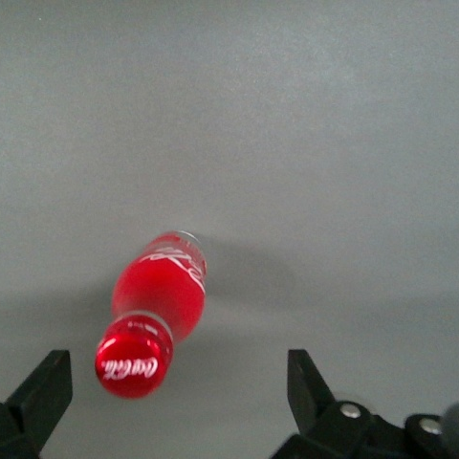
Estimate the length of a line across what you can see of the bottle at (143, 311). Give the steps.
Physical span ≈ 4.2 cm
Endpoints: (112, 302), (195, 326)
Span in the image = √((195 − 112)² + (326 − 302)²) = 86 px
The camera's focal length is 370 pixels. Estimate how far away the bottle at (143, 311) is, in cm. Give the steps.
Depth = focal length × physical span / span in the image = 370 × 4.2 / 86 = 18.1 cm
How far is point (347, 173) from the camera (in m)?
0.302
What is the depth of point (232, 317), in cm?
31.8
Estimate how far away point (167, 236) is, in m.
0.289
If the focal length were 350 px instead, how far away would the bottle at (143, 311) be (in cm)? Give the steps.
Depth = focal length × physical span / span in the image = 350 × 4.2 / 86 = 17.1 cm
